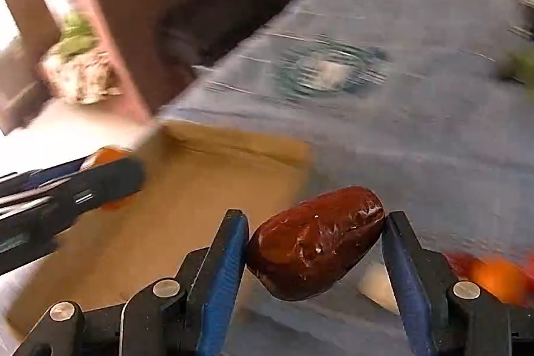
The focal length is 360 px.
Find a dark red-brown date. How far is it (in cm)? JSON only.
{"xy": [316, 251], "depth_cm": 11.0}
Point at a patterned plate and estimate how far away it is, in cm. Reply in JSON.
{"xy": [330, 68], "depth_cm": 48.4}
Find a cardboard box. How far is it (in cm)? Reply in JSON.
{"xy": [212, 183], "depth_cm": 36.0}
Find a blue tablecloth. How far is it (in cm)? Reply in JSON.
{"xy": [436, 143], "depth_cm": 34.0}
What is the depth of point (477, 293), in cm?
7.5
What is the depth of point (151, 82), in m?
1.594
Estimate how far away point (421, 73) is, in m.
0.435
